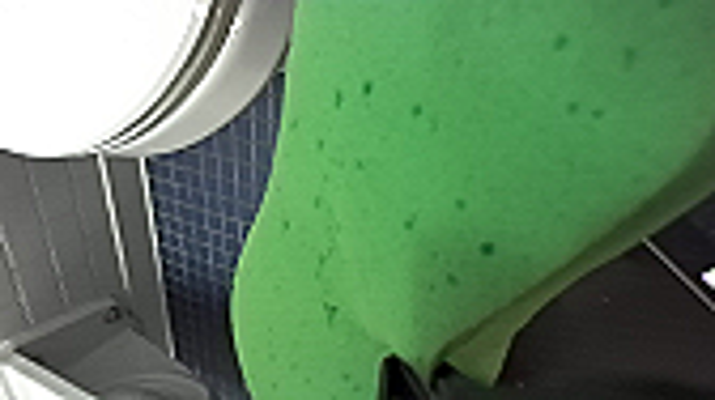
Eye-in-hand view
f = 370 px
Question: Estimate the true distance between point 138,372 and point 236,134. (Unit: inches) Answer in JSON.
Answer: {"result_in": 25.9}

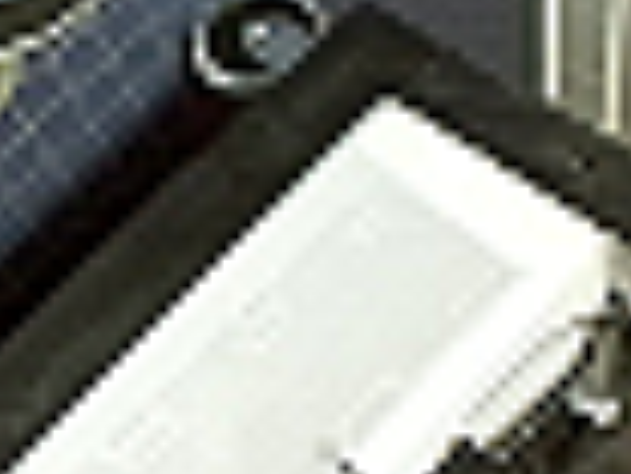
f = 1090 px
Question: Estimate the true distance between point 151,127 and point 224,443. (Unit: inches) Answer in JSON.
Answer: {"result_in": 16.2}

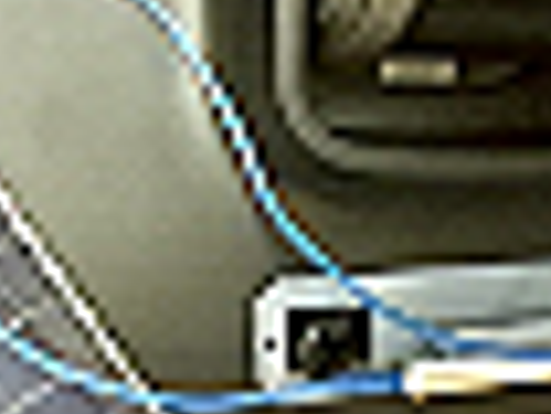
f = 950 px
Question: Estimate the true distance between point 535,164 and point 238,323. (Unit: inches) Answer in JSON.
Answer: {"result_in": 5.8}

